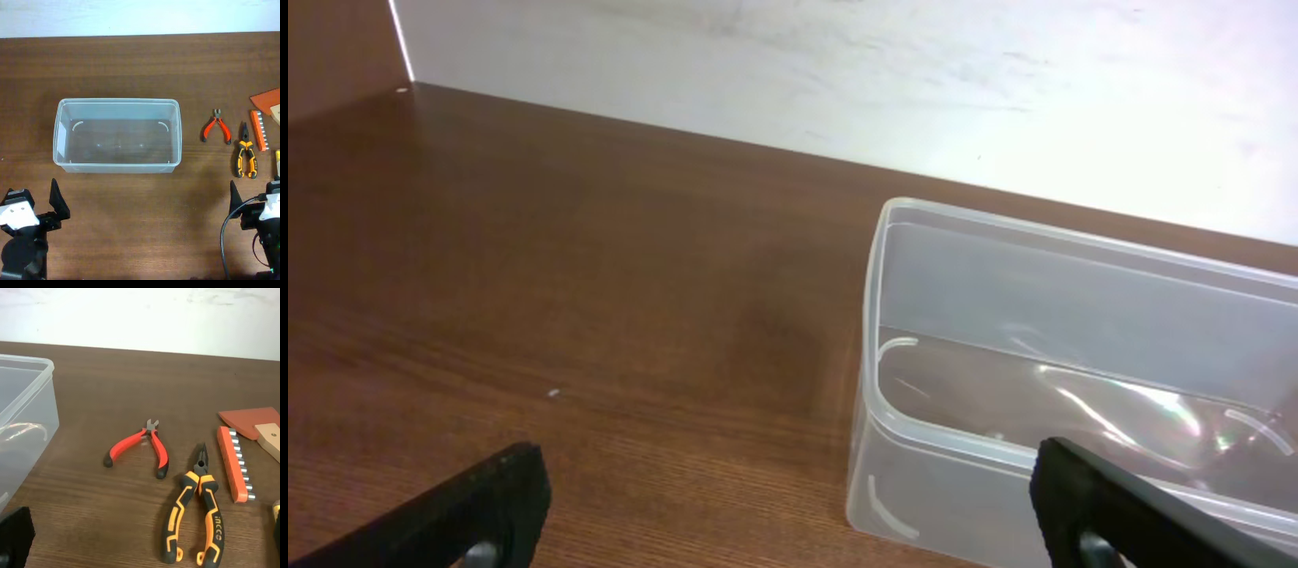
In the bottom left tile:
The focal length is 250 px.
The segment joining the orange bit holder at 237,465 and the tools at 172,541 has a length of 0.128 meters.
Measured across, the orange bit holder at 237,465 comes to 0.024 meters.
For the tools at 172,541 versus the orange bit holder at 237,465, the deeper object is the orange bit holder.
